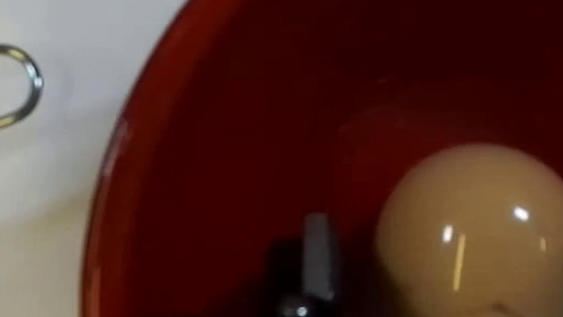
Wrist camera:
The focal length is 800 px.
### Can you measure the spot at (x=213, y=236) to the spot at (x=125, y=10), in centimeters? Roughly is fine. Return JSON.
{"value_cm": 6}

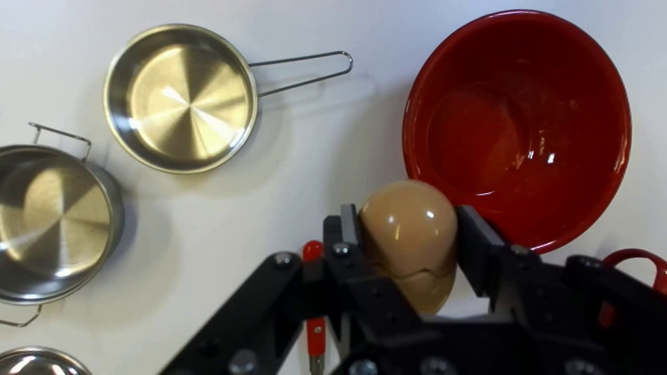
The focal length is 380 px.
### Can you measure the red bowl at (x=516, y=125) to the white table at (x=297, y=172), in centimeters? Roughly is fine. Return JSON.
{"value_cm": 18}

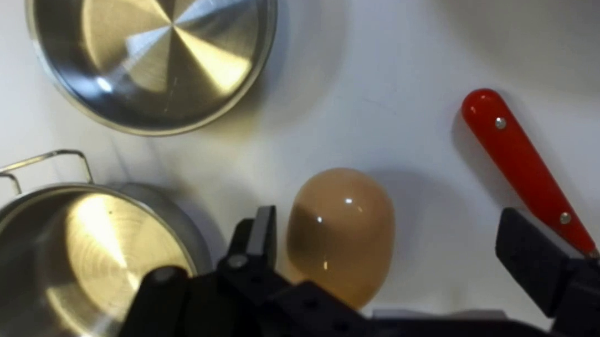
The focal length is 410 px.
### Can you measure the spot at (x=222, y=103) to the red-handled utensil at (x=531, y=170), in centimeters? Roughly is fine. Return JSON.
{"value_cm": 13}

